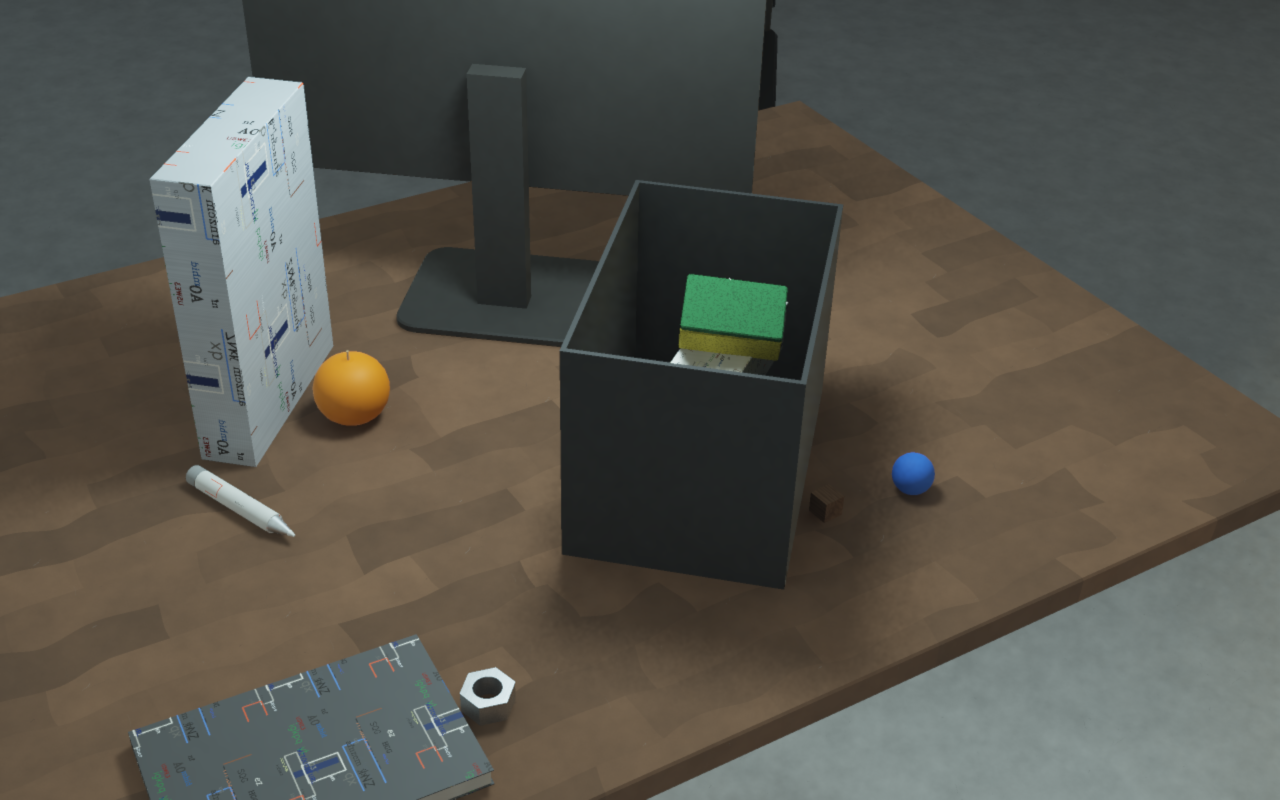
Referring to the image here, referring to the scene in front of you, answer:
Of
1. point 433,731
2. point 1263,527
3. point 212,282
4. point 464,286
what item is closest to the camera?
point 433,731

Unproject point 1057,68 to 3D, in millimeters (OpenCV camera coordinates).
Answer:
(1144, -908, 4194)

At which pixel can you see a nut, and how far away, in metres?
(487,706), 1.191 metres

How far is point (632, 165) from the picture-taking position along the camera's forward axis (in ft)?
5.186

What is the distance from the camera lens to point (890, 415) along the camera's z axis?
5.069 ft

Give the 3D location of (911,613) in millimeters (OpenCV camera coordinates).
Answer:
(233, 183, 1315)

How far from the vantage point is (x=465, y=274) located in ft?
5.662

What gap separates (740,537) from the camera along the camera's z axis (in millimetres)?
1311

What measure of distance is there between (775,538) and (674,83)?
49.1cm

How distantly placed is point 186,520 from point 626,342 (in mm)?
452

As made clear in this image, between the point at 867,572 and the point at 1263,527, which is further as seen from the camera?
the point at 1263,527

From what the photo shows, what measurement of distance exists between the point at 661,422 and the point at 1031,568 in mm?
373

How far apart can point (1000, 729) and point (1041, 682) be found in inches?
4.94

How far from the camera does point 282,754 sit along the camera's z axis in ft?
3.783

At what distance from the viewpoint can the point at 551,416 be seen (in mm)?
1531

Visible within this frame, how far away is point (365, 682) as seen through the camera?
1.214m

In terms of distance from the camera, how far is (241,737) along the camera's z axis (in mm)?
1166

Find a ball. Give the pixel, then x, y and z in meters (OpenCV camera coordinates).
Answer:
(913, 473), at (0.253, 0.068, 1.418)

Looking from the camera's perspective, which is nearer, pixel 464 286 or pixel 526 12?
pixel 526 12
